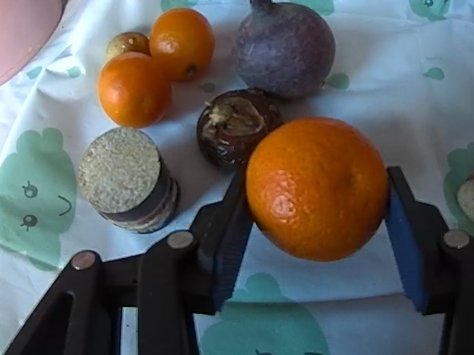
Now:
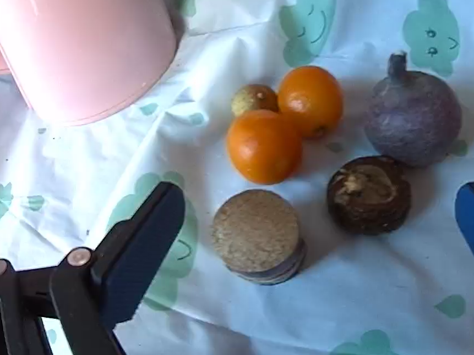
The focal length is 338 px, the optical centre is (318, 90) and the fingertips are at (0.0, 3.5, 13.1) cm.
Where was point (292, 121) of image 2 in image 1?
[161, 63]
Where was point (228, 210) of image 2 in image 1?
[94, 151]
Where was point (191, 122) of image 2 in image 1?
[69, 75]
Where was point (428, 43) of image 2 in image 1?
out of view
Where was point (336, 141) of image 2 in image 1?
[210, 82]
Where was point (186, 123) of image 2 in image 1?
[64, 77]
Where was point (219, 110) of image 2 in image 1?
[95, 61]
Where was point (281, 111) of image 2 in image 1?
[152, 54]
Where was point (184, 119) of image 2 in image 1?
[62, 74]
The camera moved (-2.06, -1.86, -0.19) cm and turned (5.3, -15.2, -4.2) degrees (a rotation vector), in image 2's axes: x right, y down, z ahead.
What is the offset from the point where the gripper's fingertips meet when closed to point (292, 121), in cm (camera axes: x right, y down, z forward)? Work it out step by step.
Same point in image 1: (161, 63)
Lens distortion: too large to triangulate
Depth ≈ 17.4 cm
Right of the camera = (x − centre x) × depth ÷ focal length = (292 − 318) × 17.4 ÷ 338 = -1.3 cm
Down from the camera = (y − centre y) × depth ÷ focal length = (121 − 90) × 17.4 ÷ 338 = 1.6 cm
Offset = (right, down, depth) − fingertips = (-1.3, 1.6, 17.4) − (0.0, 3.5, 13.1) = (-1.3, -1.9, 4.3) cm
Would closing now pinch that exact spot? no
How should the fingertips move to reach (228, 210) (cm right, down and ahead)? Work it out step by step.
Same point in image 1: (94, 151)
Lens distortion: noticeable, but triangulation still works here
Corrected for the turn = (94, 151) rotated by (-5.3, 15.2, 4.2) degrees = (199, 162)
Parallax in y = 162 − 210 = -48 px
Pixels from centre = 162 − 90 = 72 px
Depth = (focal length × move down − pixels from centre × move ahead) ÷ parallax = (338 × (-1.86) − 72 × (-0.19)) ÷ (-48) = (-628.68 − (-13.68)) ÷ (-48) = -615 ÷ (-48) = 12.8 cm
Right of the camera ≈ -3.6 cm
Down from the camera ≈ 4.9 cm
Offset = (right, down, depth) − fingertips = (-3.6, 4.9, 12.8) − (0.0, 3.5, 13.1) = (-3.6, 1.4, -0.3) cm
Would closing now pinch that exact spot? maybe
